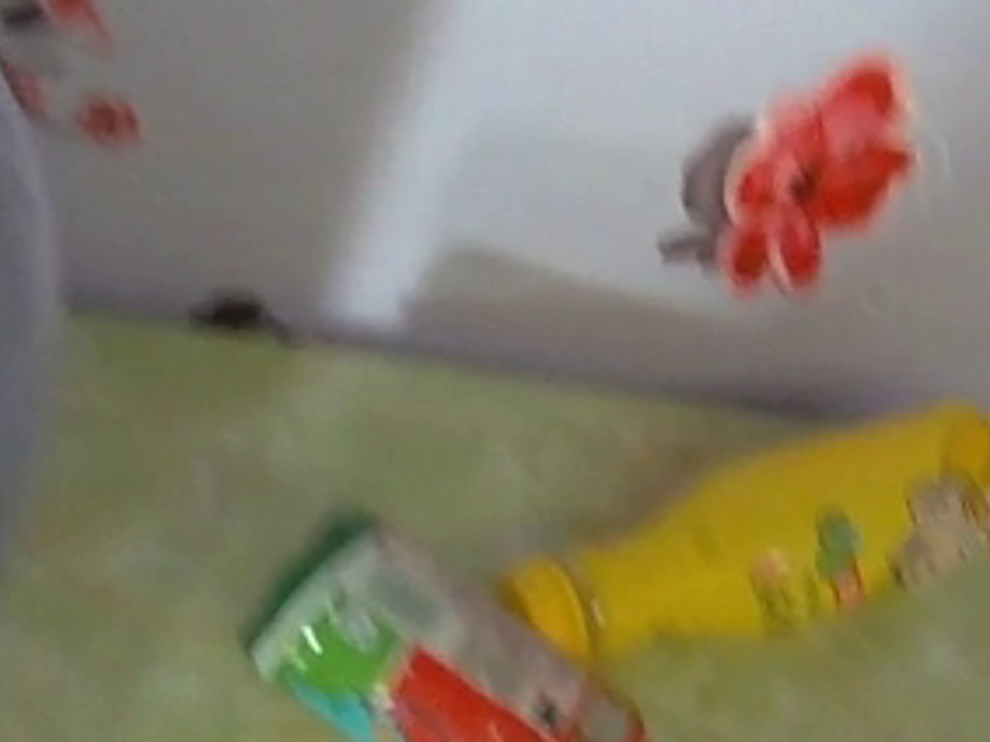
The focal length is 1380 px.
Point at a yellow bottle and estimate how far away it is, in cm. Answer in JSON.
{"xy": [792, 533], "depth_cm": 49.4}
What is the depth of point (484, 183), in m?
0.519
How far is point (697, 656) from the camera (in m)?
0.527
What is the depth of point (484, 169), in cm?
51.5
